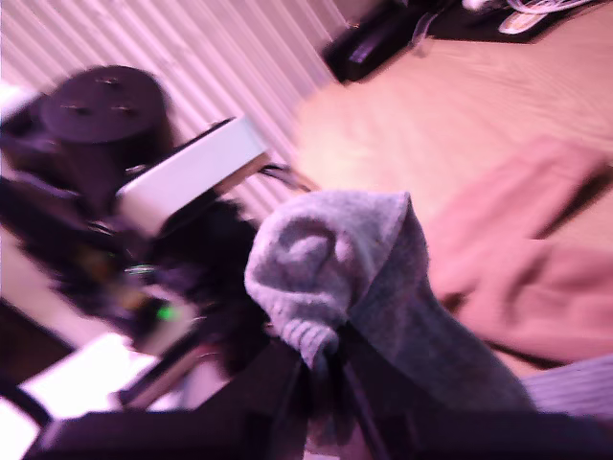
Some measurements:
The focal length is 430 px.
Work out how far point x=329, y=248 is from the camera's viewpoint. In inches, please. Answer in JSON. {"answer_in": 4.3}
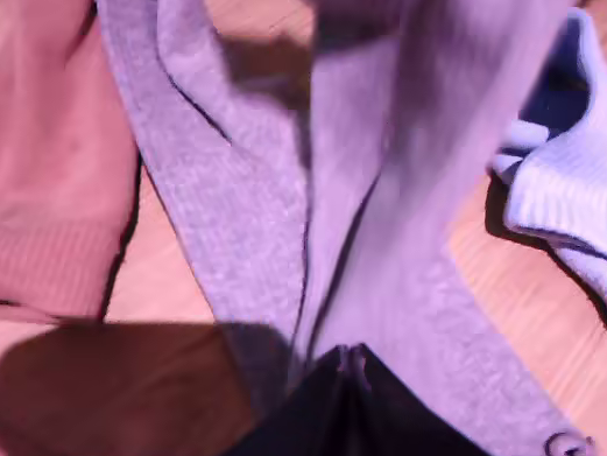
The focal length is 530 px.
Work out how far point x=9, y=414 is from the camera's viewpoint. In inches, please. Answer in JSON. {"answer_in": 5.7}
